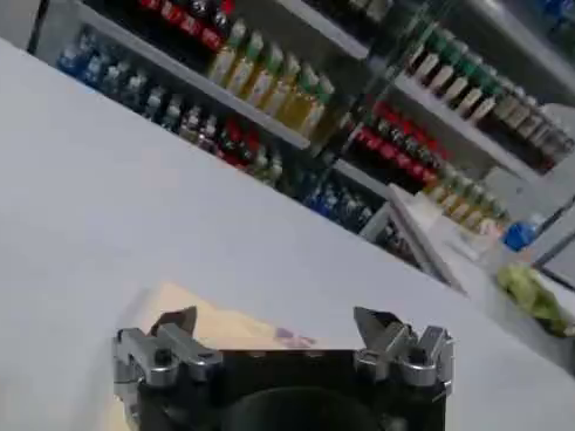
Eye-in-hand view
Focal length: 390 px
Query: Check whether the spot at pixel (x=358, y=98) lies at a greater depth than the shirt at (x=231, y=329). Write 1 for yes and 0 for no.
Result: 1
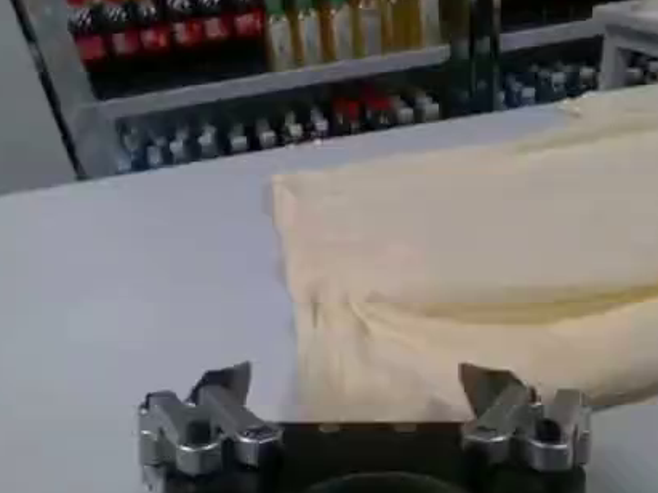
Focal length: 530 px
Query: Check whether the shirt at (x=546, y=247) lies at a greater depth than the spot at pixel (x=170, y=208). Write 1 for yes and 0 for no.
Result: 0
